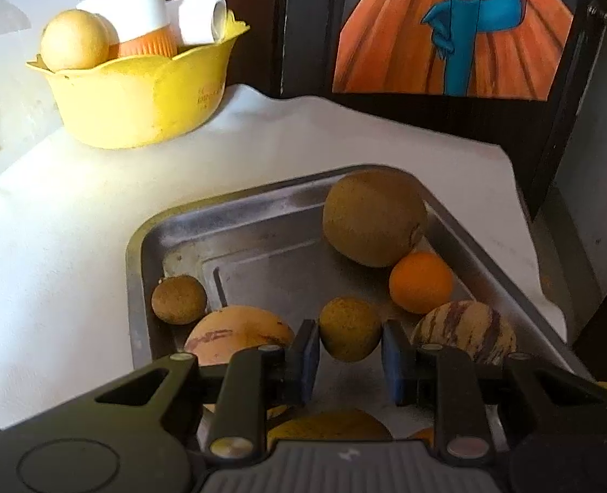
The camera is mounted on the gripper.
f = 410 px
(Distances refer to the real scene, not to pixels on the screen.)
Query: Please estimate how far the spot at 397,310 lies from the spot at 575,234.
Result: 1.229 m
Query: Depth of the spot at 524,180 from the viewer?
Result: 1.019 m
Query: please estimate depth for the spot at 397,310
Result: 0.216 m
Query: From the camera's point of view, how much farther is the spot at 94,273 than the spot at 349,354?
Result: 0.091 m
Query: Checking: how far is the spot at 575,234 from my camera right now?
Result: 1.110 m
